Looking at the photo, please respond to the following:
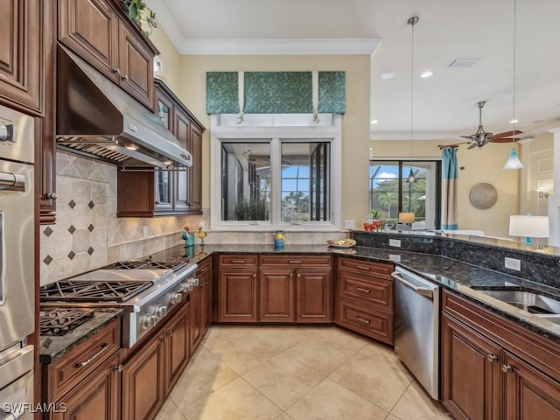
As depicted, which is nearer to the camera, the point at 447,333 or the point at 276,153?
the point at 447,333

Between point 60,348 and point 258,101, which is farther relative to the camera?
point 258,101

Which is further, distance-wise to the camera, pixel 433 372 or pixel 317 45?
pixel 317 45

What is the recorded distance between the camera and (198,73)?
350 cm

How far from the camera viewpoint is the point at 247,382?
81.9 inches

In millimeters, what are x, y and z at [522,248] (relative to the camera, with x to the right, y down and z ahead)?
(1717, 275, 1856)

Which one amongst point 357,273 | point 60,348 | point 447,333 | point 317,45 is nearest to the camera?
point 60,348

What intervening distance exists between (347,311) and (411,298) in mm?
865

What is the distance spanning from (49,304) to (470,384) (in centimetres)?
232

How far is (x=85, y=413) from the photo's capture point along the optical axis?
3.48 feet

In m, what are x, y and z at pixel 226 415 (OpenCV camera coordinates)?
(-0.36, 1.38, 1.77)

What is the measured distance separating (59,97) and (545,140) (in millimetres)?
8739

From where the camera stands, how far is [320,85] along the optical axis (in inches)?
135

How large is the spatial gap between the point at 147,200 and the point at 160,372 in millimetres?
1287

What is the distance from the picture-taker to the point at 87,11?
1.34 meters

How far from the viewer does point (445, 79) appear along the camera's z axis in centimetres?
414

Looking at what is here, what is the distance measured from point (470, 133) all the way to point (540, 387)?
7355mm

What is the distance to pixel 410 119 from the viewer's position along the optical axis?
19.2 feet

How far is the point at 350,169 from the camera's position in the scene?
3.48m

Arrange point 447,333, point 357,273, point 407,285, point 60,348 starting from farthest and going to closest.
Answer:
1. point 357,273
2. point 407,285
3. point 447,333
4. point 60,348

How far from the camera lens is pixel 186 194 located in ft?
9.49

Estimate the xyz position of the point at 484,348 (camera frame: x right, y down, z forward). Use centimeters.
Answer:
(111, 76, 143)

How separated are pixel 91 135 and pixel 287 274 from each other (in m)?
2.25
